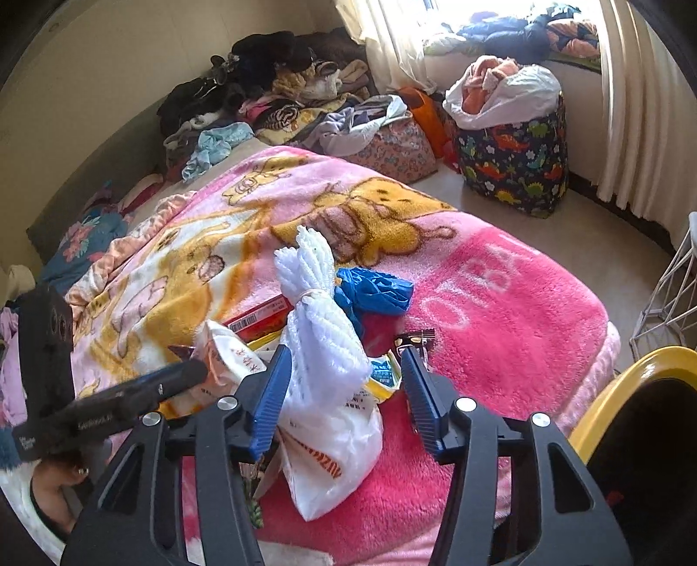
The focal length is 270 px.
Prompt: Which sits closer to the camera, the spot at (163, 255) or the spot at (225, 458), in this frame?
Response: spot at (225, 458)

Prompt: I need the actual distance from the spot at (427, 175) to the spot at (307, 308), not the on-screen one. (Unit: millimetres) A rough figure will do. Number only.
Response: 1364

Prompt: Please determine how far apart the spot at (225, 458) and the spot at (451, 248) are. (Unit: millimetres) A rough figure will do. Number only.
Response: 249

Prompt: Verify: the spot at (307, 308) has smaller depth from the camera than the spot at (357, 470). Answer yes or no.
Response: no

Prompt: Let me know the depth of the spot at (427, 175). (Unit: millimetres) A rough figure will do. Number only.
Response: 1300

